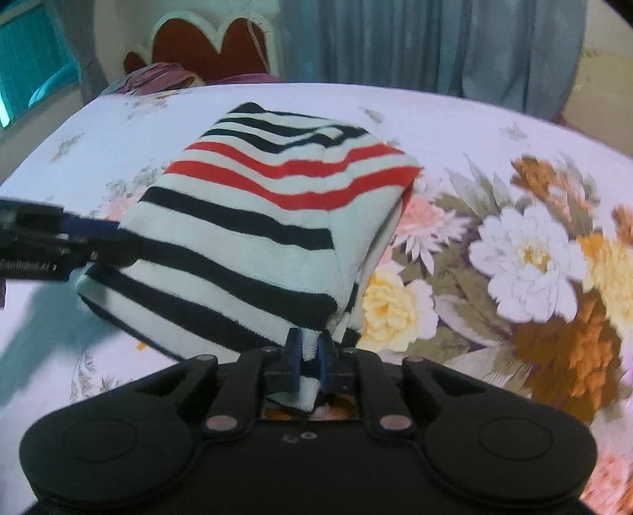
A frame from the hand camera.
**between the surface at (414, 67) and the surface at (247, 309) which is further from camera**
the surface at (414, 67)

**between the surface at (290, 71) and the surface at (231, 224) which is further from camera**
the surface at (290, 71)

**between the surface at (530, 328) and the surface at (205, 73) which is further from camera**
the surface at (205, 73)

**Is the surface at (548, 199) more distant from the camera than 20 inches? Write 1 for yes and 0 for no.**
0

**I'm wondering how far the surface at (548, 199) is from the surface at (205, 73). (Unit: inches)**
about 76.5 inches

